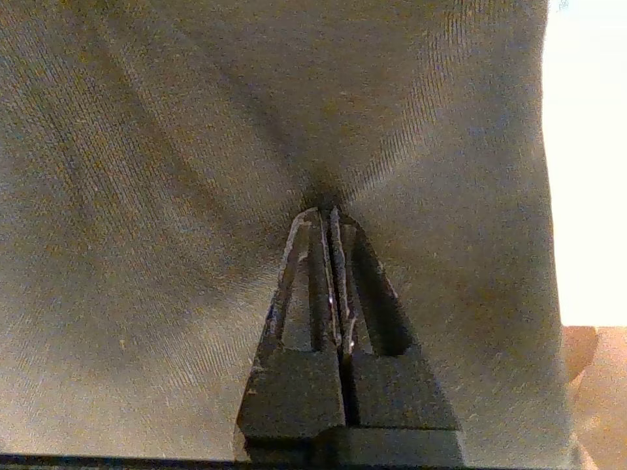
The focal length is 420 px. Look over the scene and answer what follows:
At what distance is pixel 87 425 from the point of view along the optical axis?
152 millimetres

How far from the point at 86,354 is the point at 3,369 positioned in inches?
1.35

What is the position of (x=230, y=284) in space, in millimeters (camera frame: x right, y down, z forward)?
(-27, 16, 135)

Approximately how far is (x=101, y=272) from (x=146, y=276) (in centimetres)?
1.6

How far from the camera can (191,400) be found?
0.146 m

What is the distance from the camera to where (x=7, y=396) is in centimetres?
15.2

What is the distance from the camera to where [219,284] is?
13.7 centimetres

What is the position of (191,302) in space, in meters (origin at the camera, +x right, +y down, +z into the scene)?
(-0.041, 0.023, 0.139)

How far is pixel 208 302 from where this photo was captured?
13.8 centimetres

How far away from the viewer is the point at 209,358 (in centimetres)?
14.1

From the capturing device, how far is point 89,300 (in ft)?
0.461

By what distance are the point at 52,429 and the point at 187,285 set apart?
8.4cm

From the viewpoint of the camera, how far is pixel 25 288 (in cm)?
13.9

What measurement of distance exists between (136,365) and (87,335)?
20 millimetres

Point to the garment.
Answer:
(129, 163)
